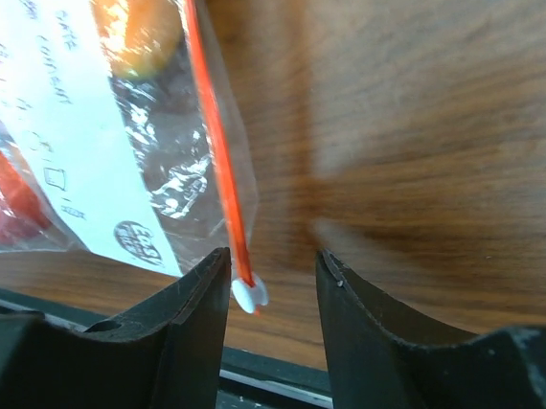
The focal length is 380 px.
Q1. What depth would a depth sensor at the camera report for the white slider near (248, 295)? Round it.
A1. 16 cm.

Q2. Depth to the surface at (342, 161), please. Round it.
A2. 15 cm.

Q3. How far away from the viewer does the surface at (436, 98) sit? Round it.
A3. 13 cm.

